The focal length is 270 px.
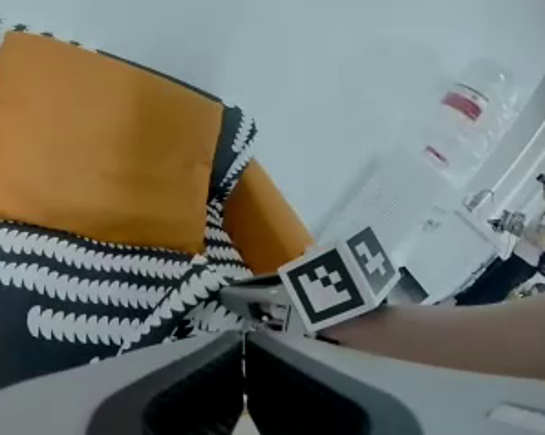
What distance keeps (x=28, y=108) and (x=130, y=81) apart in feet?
0.71

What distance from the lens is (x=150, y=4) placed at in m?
0.53

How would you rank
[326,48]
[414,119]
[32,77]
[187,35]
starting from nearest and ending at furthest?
[32,77] → [187,35] → [326,48] → [414,119]

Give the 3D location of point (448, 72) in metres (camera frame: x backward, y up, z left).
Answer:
(-1.104, 0.673, -0.848)

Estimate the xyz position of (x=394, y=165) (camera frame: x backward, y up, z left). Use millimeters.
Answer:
(-1141, 221, -528)

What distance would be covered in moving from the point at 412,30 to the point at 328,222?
0.95 metres

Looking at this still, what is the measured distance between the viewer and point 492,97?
88.6cm

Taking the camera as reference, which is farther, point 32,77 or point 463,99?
point 463,99

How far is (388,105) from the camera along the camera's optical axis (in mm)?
1083

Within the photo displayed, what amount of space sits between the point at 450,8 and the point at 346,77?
61.6 cm

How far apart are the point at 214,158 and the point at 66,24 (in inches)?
20.80

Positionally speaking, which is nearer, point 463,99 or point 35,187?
point 35,187

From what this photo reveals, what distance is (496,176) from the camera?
244.5 cm

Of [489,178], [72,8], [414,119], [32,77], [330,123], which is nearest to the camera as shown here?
[32,77]

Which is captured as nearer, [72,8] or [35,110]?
[35,110]

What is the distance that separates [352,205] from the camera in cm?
126.7

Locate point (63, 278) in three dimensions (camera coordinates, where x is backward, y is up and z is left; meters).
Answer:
(-0.373, -0.105, 0.338)

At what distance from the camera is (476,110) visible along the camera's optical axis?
91.1 centimetres

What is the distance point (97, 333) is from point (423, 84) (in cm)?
142.3

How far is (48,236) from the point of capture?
401 mm

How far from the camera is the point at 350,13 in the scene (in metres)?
0.76

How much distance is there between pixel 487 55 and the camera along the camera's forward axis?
1.14 meters

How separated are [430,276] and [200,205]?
1.89 metres
